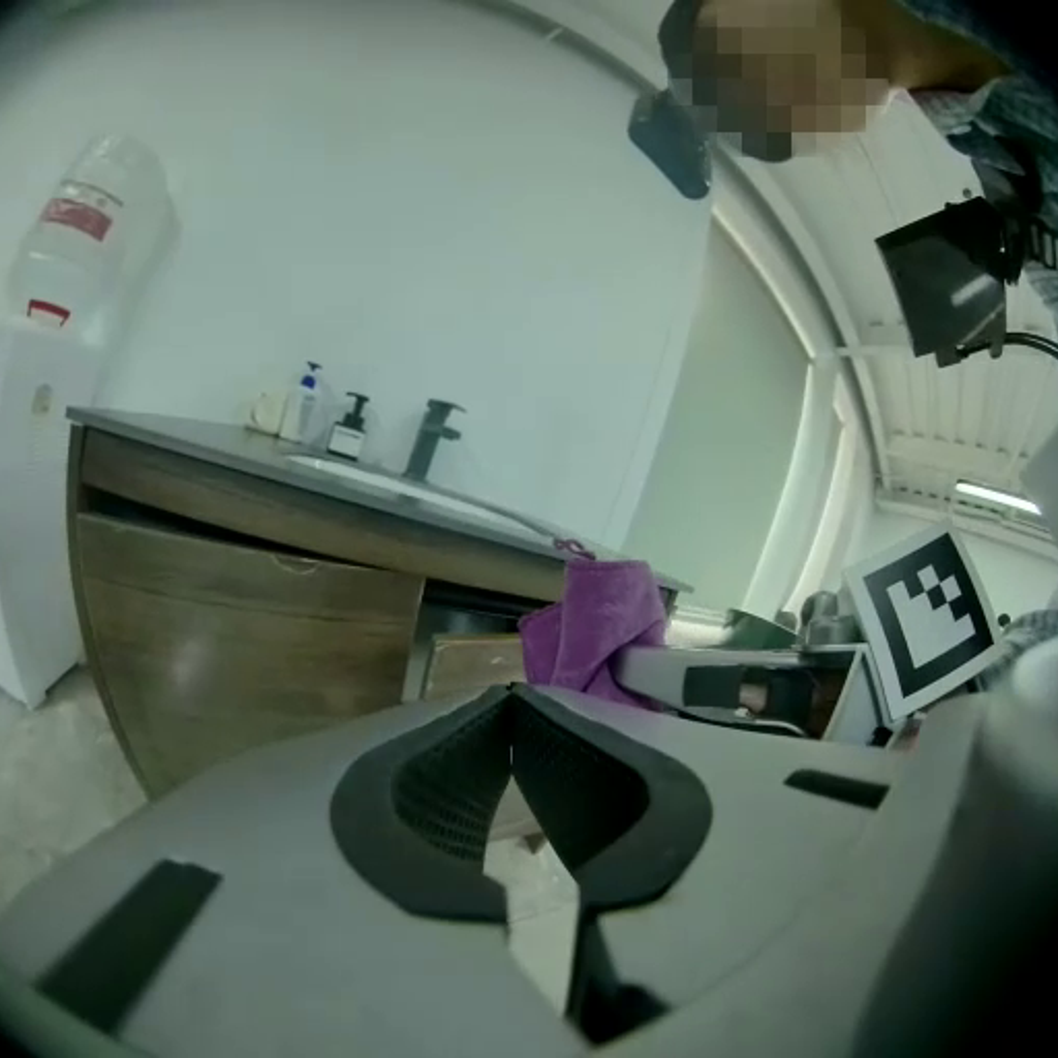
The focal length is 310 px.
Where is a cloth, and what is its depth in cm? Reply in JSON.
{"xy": [598, 620], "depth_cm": 16.9}
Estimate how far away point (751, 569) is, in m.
1.741
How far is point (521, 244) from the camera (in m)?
0.661
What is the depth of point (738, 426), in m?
1.346
